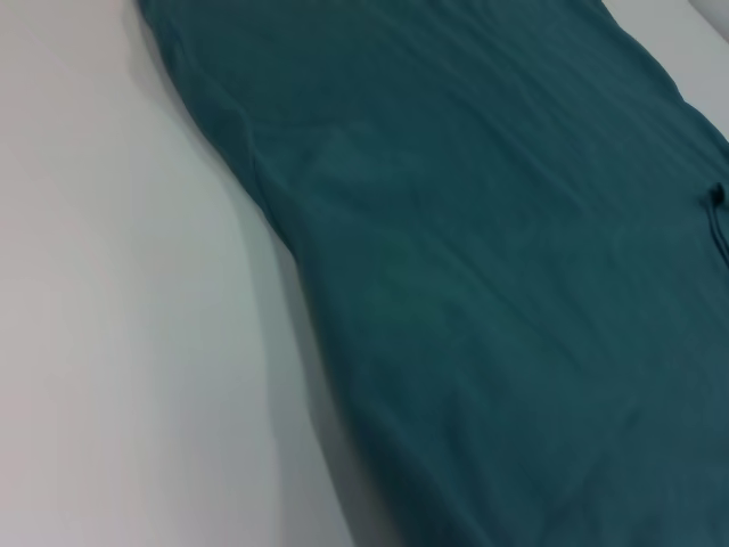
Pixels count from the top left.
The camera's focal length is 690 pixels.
What is the distance between pixel <44, 168> and pixel <26, 168>, measured point to point? Answer in a sentence. Answer: In the real scene, pixel <44, 168> and pixel <26, 168> are separated by 6 mm, point to point.
Pixel <244, 73> vs pixel <108, 207>: how much deeper into the scene is the first? Answer in a sentence. Answer: The distance from the camera to pixel <244, 73> exceeds that to pixel <108, 207> by 85 mm.
the depth at pixel <100, 321>? Answer in a sentence. Answer: From the look of it, pixel <100, 321> is 215 mm from the camera.
how far apart pixel <100, 321> and pixel <244, 73>
Answer in a sentence. Answer: The direct distance between pixel <100, 321> and pixel <244, 73> works out to 161 mm.
How far do you reckon pixel <128, 513> is from pixel <586, 361>? Answer in a sentence. Answer: The distance of pixel <128, 513> from pixel <586, 361> is about 210 mm.
Range to pixel <26, 168>? Answer in a sentence. Answer: The depth of pixel <26, 168> is 238 mm.
How much more remote from the camera is pixel <586, 361> than pixel <128, 513>? Answer in a sentence. Answer: The range offset of pixel <586, 361> beyond pixel <128, 513> is 130 mm.
From where this photo was taken, how far away is pixel <44, 168>? Answer in a sentence. Answer: The distance from the camera to pixel <44, 168> is 242 mm.
